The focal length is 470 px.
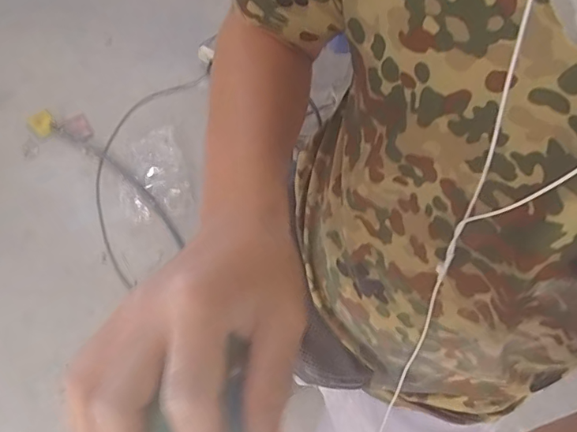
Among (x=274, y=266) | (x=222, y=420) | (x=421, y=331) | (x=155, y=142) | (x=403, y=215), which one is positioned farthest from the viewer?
(x=155, y=142)

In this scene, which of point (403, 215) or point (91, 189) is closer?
point (403, 215)

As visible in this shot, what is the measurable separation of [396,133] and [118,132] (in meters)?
1.434

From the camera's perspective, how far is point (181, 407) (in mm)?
174

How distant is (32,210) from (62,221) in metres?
0.105

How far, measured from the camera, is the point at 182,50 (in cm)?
208.0

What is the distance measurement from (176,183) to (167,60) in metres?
0.626

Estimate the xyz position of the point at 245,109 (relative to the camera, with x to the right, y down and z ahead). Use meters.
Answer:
(-0.031, -0.077, 0.339)

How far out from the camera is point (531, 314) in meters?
0.313

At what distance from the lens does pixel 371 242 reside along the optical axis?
361 millimetres

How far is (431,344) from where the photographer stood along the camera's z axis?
37.9cm

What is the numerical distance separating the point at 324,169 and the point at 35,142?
4.489 ft

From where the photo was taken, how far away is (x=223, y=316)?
0.657ft

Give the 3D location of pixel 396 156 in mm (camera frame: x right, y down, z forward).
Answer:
(68, -38, 297)

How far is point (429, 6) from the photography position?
9.50 inches

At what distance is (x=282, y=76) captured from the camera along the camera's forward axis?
0.373 m

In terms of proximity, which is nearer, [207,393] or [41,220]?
[207,393]

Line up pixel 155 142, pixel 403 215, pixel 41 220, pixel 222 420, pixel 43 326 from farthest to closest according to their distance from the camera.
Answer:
pixel 155 142, pixel 41 220, pixel 43 326, pixel 403 215, pixel 222 420

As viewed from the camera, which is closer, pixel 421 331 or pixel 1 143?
pixel 421 331

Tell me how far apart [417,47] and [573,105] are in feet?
0.269

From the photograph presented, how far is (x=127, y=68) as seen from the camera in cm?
172.2

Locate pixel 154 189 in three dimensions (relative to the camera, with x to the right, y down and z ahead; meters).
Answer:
(-0.423, -0.083, 1.454)

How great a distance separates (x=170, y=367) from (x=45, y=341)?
1.250 meters
